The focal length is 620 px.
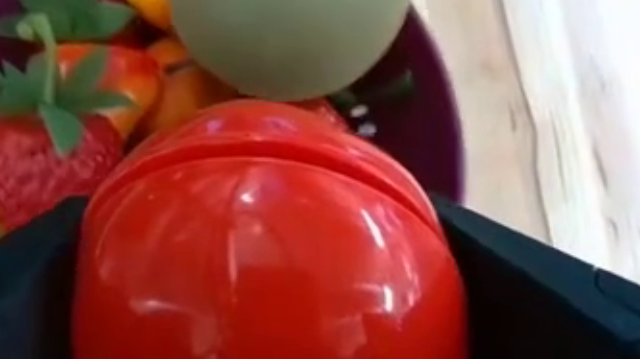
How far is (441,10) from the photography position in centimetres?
40.7

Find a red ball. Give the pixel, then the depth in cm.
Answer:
(260,287), 7.4 cm

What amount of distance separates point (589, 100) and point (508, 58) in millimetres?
54

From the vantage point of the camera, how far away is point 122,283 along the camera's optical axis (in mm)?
76

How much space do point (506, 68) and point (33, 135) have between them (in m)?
0.339

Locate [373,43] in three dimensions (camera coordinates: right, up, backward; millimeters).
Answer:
(10, 28, -129)

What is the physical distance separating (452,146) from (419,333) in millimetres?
84

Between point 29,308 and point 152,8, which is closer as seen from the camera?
point 29,308

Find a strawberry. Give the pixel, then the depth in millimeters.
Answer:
(37,154), 120 millimeters

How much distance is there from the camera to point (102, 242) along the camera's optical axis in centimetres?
8.0

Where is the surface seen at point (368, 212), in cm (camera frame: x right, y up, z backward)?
(0.5, -0.4, -8.1)

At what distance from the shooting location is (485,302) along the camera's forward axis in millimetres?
89

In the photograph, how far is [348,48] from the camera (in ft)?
0.411

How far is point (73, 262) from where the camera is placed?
0.087m

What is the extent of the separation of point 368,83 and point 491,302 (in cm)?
9.7

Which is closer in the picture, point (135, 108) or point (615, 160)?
point (135, 108)

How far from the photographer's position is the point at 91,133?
12.7cm

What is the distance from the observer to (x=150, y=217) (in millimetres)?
77

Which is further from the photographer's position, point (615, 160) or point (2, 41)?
point (615, 160)
